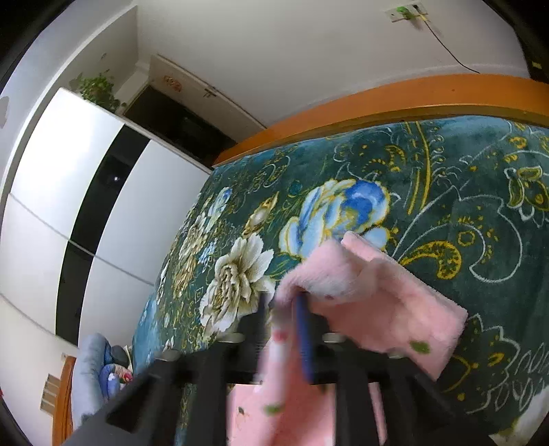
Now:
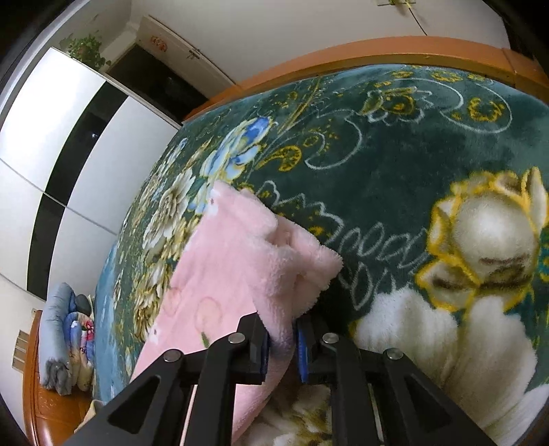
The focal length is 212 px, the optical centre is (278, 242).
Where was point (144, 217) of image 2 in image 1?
[194, 282]
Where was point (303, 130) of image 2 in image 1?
[450, 219]
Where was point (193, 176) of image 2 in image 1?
[267, 248]
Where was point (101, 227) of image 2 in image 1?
[133, 276]
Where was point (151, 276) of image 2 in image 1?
hidden
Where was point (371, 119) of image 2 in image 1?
[522, 216]
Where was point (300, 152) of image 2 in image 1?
[458, 253]
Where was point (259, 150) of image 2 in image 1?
[390, 236]
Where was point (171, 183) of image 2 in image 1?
[227, 247]
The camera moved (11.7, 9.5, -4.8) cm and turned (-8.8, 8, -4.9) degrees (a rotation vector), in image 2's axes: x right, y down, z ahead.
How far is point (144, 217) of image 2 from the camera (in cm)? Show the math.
In image 1: (194, 282)
Lens distortion: too large to triangulate
Estimated depth ≈ 64.3 cm
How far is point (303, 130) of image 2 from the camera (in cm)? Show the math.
In image 1: (450, 219)
Lens distortion: too large to triangulate
Estimated depth ≈ 22.0 cm
